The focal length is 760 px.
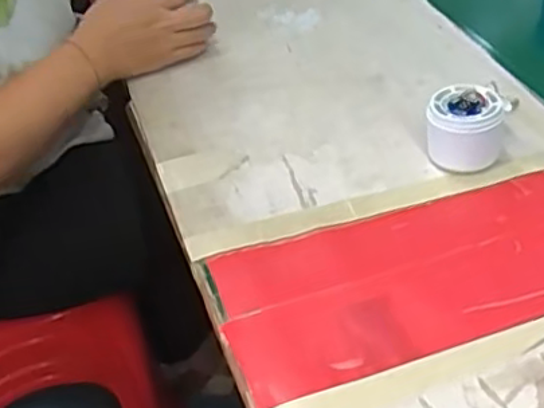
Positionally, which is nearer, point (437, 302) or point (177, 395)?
point (437, 302)

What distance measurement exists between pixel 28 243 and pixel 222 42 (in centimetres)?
29.0

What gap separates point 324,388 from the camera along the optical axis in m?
0.459

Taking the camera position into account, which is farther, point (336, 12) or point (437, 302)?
point (336, 12)

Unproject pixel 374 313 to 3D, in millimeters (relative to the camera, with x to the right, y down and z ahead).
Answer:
(68, 72, 502)

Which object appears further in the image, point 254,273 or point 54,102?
point 54,102

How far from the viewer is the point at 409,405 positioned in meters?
0.445

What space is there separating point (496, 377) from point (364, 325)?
8.8 centimetres

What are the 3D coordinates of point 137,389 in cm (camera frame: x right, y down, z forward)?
(-18.6, 25.7, 105.2)

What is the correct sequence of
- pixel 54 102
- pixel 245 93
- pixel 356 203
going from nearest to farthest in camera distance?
1. pixel 356 203
2. pixel 54 102
3. pixel 245 93

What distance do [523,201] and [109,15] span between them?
1.402 feet

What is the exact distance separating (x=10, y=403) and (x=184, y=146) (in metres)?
0.489

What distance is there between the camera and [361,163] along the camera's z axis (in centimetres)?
63.5

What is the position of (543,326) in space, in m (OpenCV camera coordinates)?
(0.173, 0.078, 0.482)

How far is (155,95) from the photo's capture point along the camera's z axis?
0.749m

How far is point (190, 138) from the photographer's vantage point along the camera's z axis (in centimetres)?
67.7

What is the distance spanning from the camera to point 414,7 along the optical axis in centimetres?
84.1

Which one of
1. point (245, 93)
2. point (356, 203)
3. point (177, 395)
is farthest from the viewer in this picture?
point (177, 395)

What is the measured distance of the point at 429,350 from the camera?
0.478 metres

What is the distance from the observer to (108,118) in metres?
0.919

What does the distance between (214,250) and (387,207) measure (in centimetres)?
13.9

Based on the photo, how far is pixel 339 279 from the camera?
526 mm

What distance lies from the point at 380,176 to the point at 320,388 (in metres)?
0.217
